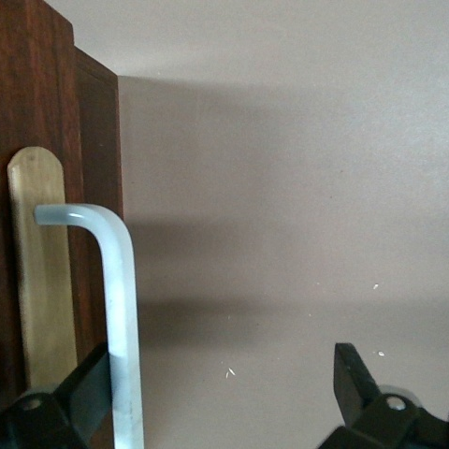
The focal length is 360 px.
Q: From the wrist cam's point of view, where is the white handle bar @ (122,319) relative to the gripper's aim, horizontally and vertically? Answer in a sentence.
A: The horizontal and vertical correction to target the white handle bar @ (122,319) is 0.037 metres to the left and 0.031 metres up.
